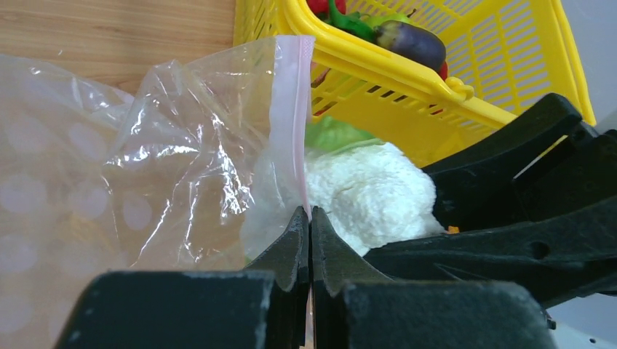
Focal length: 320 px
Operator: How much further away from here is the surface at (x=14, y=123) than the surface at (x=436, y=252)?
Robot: Approx. 130 millimeters
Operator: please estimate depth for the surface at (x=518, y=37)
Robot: Approx. 482 millimeters
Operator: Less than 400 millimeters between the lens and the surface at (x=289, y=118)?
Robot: Yes
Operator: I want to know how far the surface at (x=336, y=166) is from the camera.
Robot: Approx. 164 millimeters
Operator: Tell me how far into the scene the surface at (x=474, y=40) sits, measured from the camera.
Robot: Approx. 544 millimeters
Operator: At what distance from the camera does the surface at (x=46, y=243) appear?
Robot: Approx. 269 millimeters
